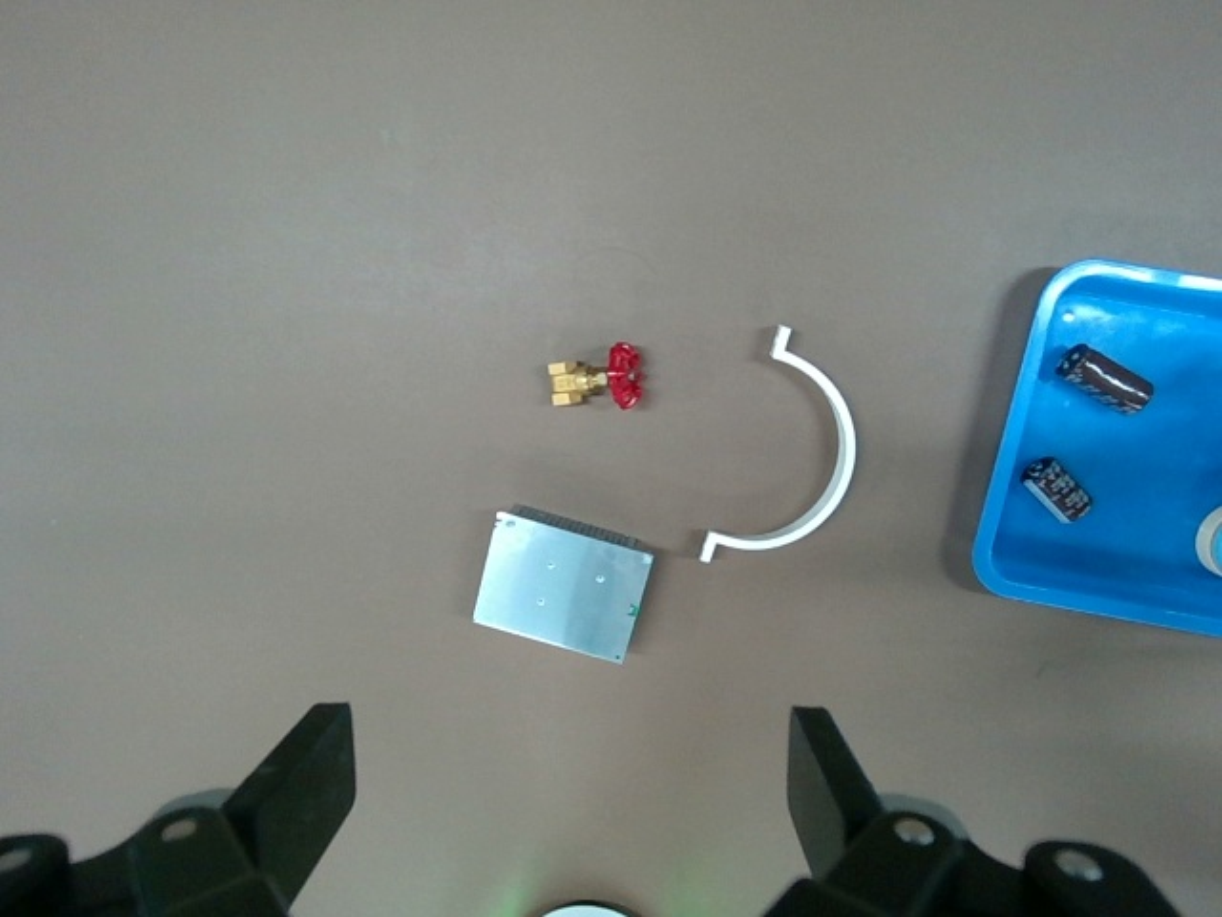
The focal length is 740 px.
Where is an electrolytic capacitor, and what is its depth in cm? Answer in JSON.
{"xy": [1096, 373], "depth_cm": 55.0}
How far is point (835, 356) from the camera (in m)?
0.590
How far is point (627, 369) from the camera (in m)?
0.569
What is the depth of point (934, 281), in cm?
57.4
